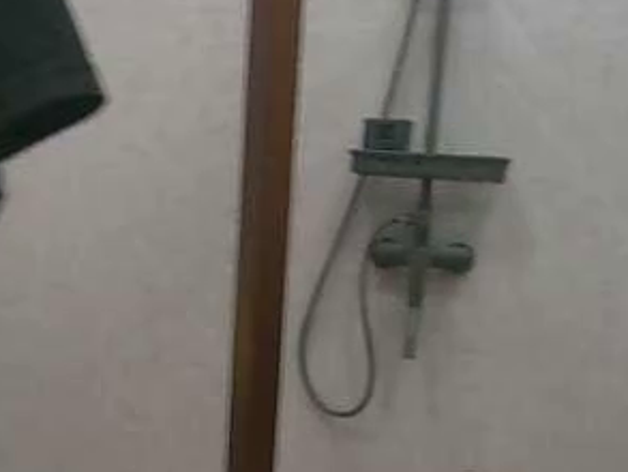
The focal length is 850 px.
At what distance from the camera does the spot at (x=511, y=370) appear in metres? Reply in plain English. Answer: The spot at (x=511, y=370) is at a depth of 1.60 m.
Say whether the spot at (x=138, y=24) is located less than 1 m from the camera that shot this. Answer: No
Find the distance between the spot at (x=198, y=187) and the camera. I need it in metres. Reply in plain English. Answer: Seen from the camera, the spot at (x=198, y=187) lies at a depth of 1.69 m.
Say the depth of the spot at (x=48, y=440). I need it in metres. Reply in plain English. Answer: The depth of the spot at (x=48, y=440) is 1.75 m.
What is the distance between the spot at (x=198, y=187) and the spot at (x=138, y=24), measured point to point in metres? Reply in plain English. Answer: In the real scene, the spot at (x=198, y=187) and the spot at (x=138, y=24) are separated by 0.35 m, point to point.
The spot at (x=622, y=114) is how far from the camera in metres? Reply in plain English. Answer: In this image, the depth of the spot at (x=622, y=114) is roughly 1.57 m.
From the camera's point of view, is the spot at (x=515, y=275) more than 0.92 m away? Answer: Yes
